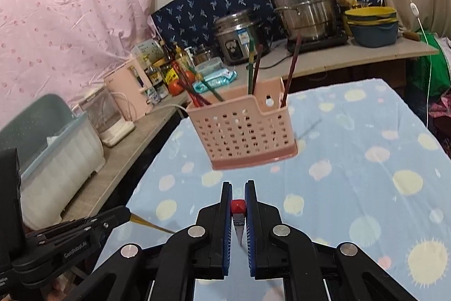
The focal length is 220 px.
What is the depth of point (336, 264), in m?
0.06
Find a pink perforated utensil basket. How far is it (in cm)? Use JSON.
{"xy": [246, 129], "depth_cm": 39.9}
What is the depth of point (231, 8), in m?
1.16
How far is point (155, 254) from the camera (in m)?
0.07
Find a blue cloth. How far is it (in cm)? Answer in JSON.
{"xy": [369, 178], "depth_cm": 30.0}
